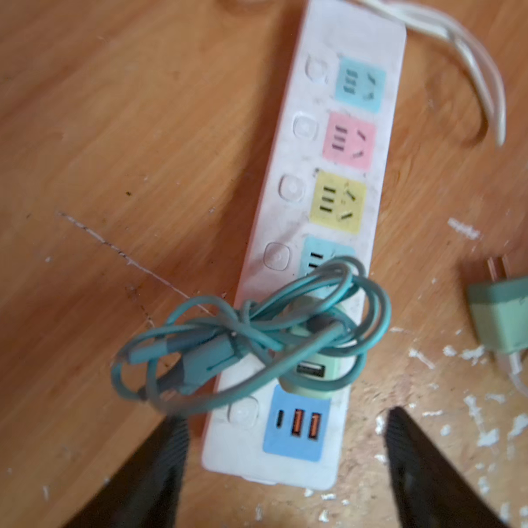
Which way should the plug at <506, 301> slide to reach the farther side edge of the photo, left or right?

Left

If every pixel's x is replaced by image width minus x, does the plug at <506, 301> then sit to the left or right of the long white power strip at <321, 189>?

Left

